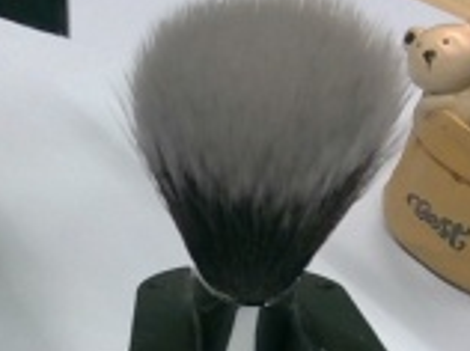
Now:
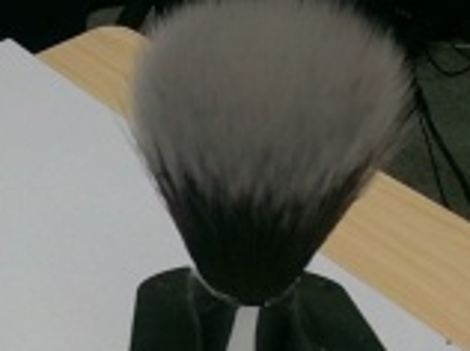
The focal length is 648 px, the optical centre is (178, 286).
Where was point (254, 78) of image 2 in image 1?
moved
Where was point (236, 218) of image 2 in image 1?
on the gripper
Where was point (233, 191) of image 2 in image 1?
on the gripper
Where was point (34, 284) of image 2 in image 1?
hidden
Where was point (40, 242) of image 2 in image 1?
hidden
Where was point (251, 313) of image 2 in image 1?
on the gripper
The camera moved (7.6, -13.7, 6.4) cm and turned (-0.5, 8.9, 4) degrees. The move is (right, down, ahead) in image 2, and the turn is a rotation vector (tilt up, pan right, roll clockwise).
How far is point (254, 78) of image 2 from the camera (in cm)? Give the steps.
Same point in image 1: it moved, so can't triangulate
Depth by eye ≈ 7.3 cm
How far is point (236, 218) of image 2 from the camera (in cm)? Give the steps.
Same point in image 1: it moves with the camera, so can't triangulate
Depth by eye ≈ 7.6 cm
